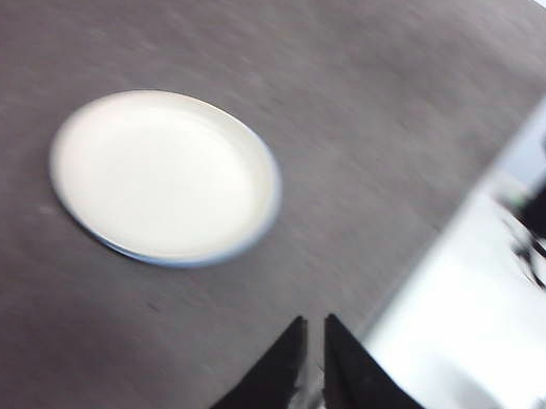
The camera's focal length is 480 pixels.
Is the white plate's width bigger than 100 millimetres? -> Yes
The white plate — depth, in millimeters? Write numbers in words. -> Four hundred ninety-six millimetres
